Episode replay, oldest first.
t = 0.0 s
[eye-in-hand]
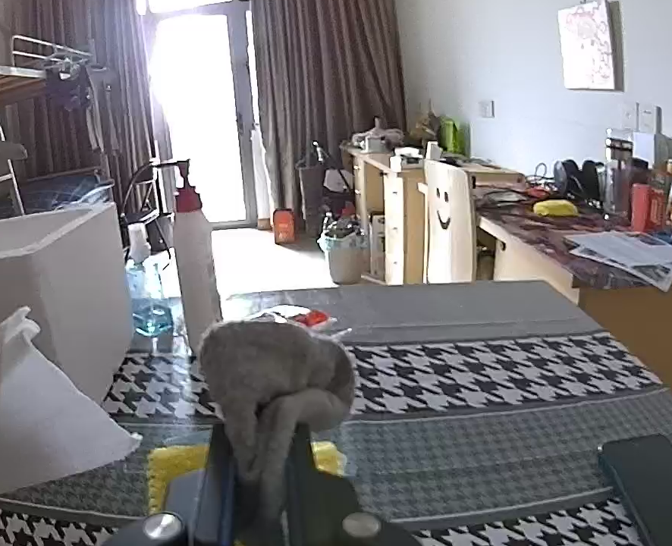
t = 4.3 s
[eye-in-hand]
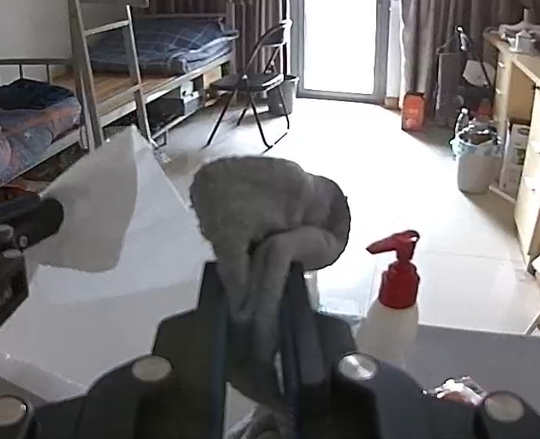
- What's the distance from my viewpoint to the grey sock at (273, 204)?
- Around 115 millimeters.
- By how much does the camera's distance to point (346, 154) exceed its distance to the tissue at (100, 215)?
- Around 2680 millimeters.
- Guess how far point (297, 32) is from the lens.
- Around 3663 millimeters.
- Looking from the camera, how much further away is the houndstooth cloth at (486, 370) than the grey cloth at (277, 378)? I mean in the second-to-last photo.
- Around 315 millimeters.
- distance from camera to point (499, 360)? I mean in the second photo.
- Around 452 millimeters.
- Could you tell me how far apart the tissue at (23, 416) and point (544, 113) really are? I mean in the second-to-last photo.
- Around 1936 millimeters.
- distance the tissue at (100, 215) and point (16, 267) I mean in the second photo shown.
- Around 68 millimeters.
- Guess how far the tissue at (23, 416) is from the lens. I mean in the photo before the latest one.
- Around 151 millimeters.
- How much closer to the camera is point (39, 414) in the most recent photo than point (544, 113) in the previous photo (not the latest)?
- 1597 millimeters.
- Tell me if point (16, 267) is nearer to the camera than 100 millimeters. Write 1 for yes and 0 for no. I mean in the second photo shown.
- 0
